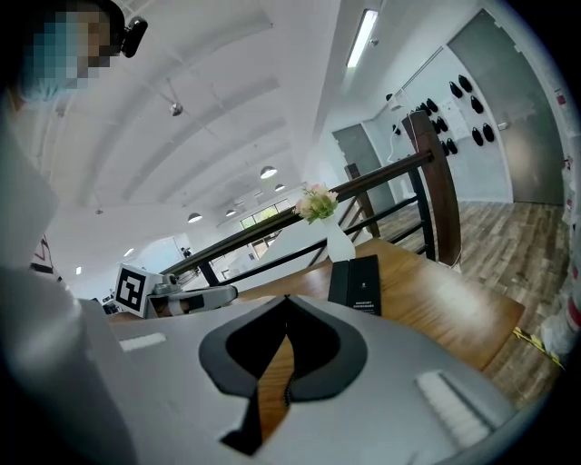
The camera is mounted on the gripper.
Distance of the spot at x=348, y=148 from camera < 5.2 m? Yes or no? Yes
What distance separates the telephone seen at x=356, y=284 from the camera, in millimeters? 285 mm
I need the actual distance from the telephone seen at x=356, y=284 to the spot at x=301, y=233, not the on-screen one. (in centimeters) 193.3 cm
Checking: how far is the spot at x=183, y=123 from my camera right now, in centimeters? 213.0 cm
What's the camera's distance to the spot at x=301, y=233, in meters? 2.216 m
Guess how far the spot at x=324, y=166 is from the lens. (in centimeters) 353.8 cm
